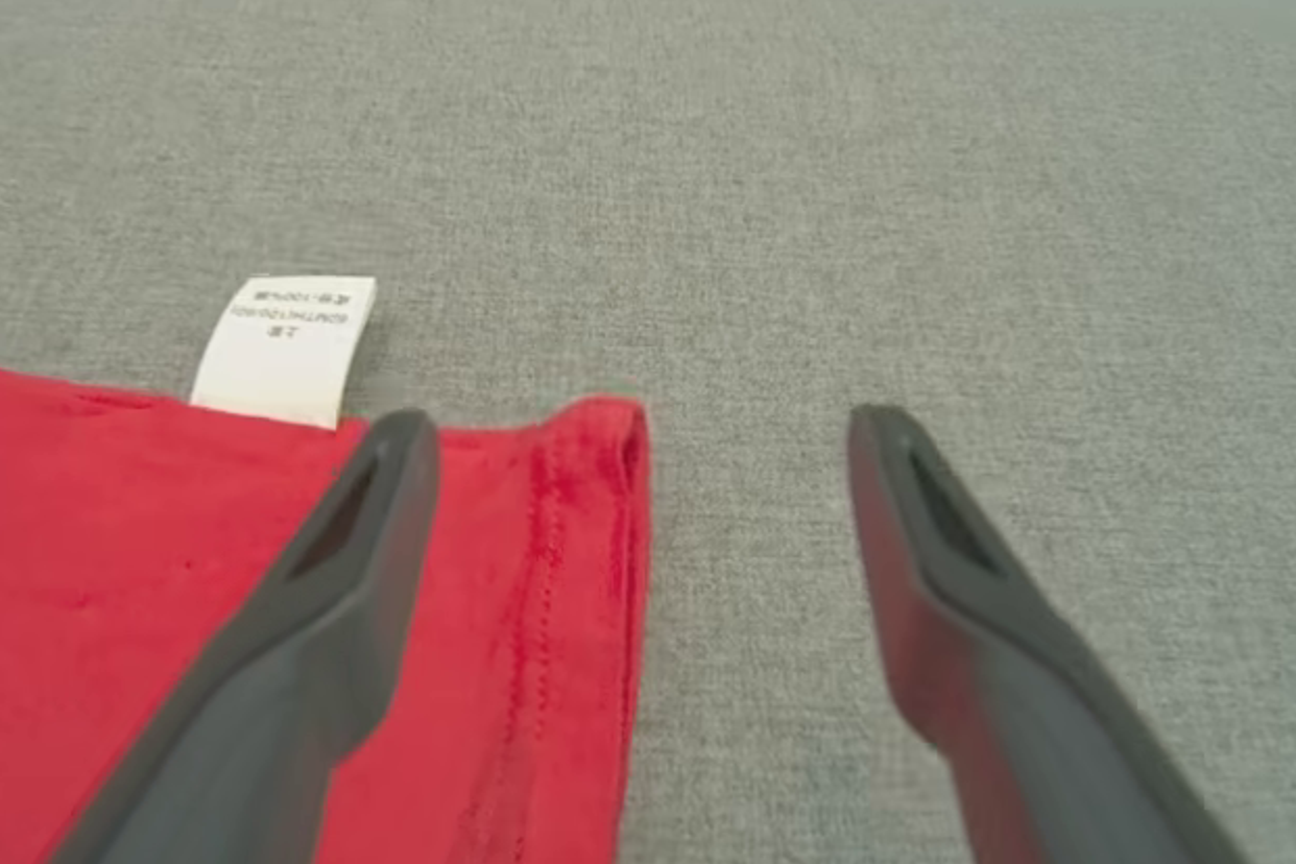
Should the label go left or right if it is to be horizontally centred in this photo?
right

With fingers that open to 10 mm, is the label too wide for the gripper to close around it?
Yes

